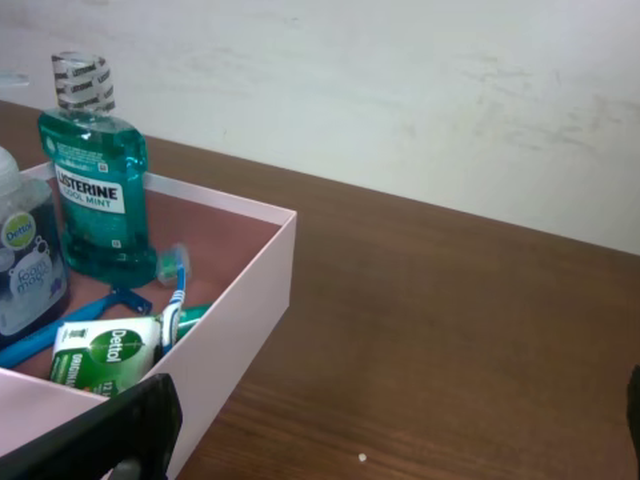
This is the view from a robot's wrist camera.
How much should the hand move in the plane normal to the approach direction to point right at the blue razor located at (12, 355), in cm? left: 24 cm, then down: 11 cm
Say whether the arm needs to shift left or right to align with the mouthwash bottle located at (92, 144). left
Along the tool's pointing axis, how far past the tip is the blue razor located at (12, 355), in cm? ~14 cm
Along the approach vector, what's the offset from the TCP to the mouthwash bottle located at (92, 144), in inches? ~9 in
